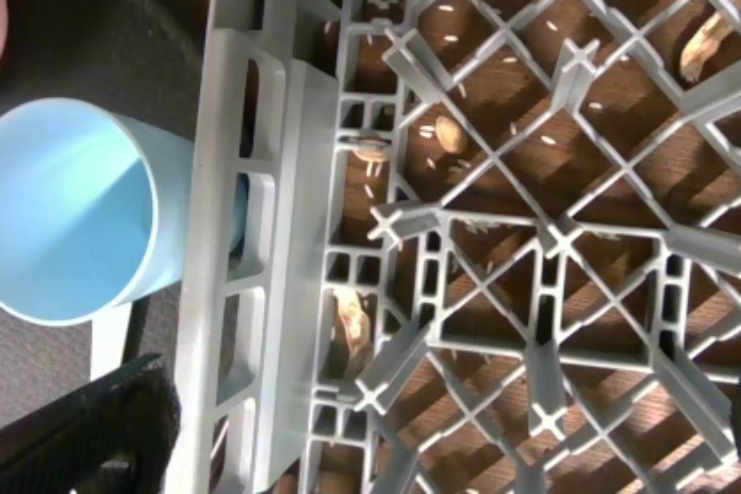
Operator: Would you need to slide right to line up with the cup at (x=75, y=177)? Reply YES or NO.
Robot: NO
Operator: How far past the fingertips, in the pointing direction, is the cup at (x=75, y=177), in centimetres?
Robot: That'd be 13.9 cm.
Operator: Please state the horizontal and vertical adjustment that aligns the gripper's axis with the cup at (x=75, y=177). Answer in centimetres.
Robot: Move the gripper 15.3 cm left and 2.6 cm down.
